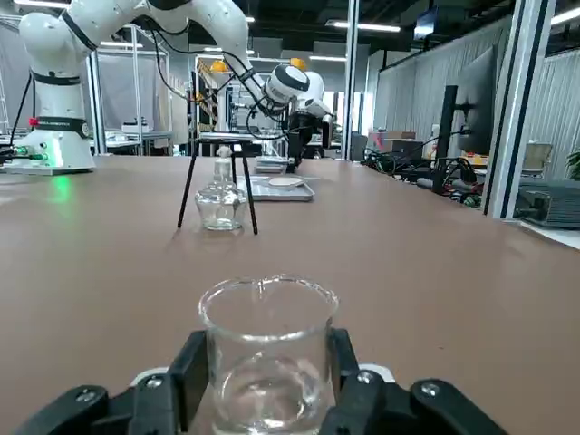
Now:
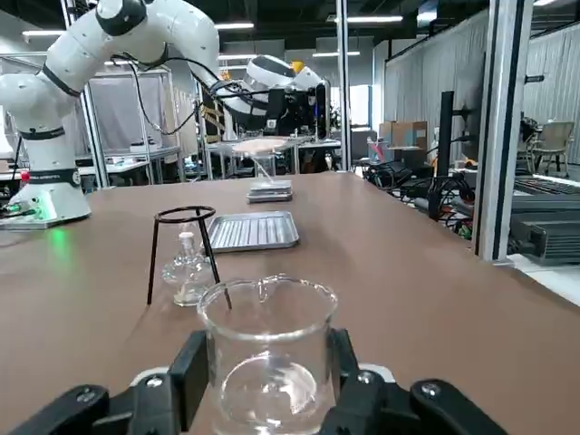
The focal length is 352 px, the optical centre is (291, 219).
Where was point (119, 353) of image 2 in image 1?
[162, 254]
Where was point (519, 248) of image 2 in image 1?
[522, 213]
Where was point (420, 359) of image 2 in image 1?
[451, 271]
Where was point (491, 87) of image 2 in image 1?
[515, 54]
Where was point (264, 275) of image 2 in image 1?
[287, 215]
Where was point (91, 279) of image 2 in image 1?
[113, 209]
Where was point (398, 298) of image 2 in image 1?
[419, 236]
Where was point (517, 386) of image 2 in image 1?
[541, 289]
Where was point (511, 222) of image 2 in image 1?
[515, 191]
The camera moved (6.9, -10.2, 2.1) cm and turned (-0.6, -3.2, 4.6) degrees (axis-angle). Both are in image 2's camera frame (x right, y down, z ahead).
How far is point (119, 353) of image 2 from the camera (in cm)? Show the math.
In image 1: (162, 254)
Lens distortion: small
Corrected for the turn = (162, 254) rotated by (0.6, 3.2, -4.6) degrees = (187, 259)
Disparity in y = 259 - 353 = -94 px
Pixels from centre = 259 - 219 = 40 px
Depth = (focal length × move down - pixels from centre × move ahead) / disparity = (352 × (-10.2) - 40 × 2.1) / (-94) = (-3590.4 - 84) / (-94) = -3674.4 / (-94) = 39.1 cm
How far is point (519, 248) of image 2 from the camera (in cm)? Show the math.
In image 1: (522, 213)
Lens distortion: small
Corrected for the turn = (522, 213) rotated by (0.6, 3.2, -4.6) degrees = (550, 189)
Disparity in y = 189 - 248 = -59 px
Pixels from centre = 189 - 219 = -30 px
Depth = (focal length × move down - pixels from centre × move ahead) / disparity = (352 × (-10.2) - (-30) × 2.1) / (-59) = (-3590.4 - (-63)) / (-59) = -3527.4 / (-59) = 59.8 cm
